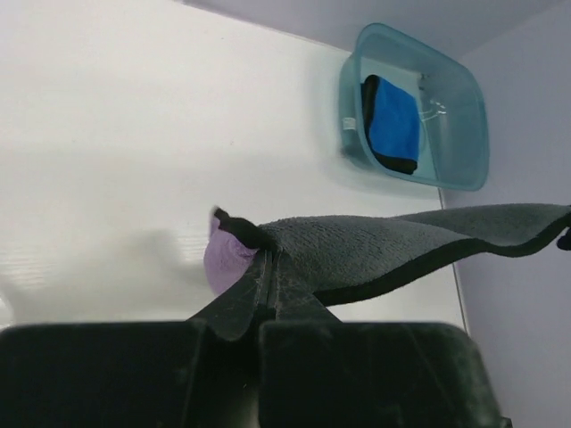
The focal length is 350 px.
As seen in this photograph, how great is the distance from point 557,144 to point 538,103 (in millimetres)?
80

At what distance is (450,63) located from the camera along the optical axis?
26.91 inches

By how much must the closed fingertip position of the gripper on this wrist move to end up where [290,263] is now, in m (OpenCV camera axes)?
(0.007, 0.000, -0.025)

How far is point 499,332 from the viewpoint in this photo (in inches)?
27.08

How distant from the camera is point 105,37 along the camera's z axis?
0.400 m

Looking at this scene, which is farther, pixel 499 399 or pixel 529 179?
pixel 499 399

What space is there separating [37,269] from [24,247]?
0.024 metres

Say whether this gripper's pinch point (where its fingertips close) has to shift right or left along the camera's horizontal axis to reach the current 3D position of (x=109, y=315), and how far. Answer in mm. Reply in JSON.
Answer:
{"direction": "left", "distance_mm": 178}

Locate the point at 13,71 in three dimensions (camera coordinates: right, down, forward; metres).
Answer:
(-0.274, -0.147, 0.345)

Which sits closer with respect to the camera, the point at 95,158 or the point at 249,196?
the point at 95,158

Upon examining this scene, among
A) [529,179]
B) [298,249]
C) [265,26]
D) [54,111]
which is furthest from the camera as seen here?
[529,179]

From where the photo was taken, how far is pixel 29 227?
13.08 inches

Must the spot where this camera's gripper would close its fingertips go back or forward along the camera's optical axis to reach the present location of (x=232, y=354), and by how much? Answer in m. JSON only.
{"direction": "back", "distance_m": 0.105}

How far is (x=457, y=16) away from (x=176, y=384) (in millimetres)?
720

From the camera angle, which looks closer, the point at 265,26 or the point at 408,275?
the point at 408,275

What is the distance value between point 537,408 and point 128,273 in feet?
2.474

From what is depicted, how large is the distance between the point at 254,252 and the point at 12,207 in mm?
306

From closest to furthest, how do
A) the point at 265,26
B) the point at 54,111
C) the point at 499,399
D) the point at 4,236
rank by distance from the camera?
the point at 4,236, the point at 54,111, the point at 265,26, the point at 499,399

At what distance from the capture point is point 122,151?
1.280 feet

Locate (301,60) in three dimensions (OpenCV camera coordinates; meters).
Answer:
(0.021, -0.259, 0.567)

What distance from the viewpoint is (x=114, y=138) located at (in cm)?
38.7

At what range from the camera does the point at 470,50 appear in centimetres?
69.3

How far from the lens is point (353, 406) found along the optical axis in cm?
2.9

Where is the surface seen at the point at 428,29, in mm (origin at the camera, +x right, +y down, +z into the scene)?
(248, -334, 610)

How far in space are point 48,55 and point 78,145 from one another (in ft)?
0.327

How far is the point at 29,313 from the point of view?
1.055ft

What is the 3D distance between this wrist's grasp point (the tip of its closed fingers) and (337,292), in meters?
0.033
